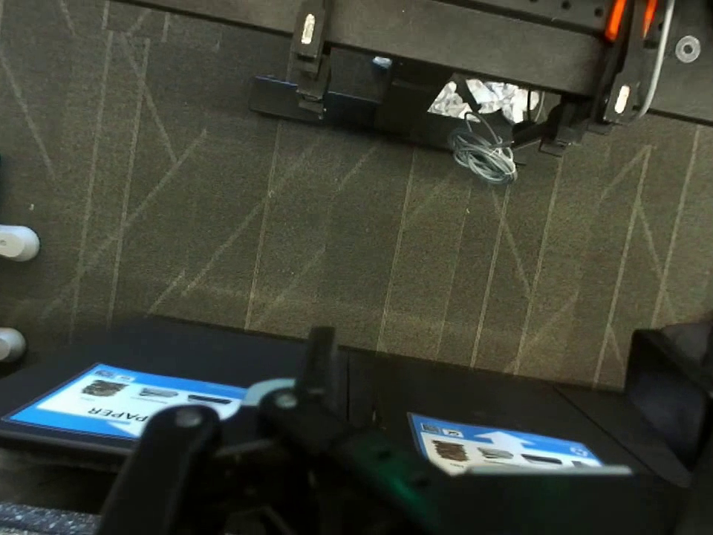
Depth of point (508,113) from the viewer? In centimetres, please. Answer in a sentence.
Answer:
The distance between the lens and point (508,113) is 119.5 centimetres.
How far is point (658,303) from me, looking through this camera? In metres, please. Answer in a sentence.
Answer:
Along the camera's viewing axis, point (658,303) is 1.281 metres out.
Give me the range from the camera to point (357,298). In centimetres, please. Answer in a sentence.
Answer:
The depth of point (357,298) is 127.7 centimetres.
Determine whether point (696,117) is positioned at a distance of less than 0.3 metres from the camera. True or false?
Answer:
False
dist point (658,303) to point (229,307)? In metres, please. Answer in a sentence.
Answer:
From point (658,303) to point (229,307) it is 1.021 metres.
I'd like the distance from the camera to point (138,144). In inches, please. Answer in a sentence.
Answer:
Measured from the camera, point (138,144) is 49.1 inches away.
